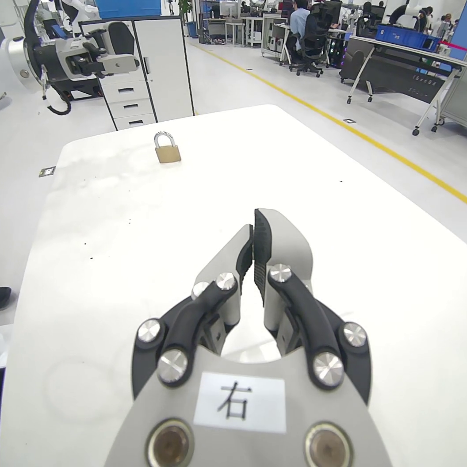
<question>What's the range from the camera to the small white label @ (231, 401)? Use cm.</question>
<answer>4.8</answer>
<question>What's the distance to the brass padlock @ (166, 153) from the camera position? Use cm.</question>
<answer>42.8</answer>
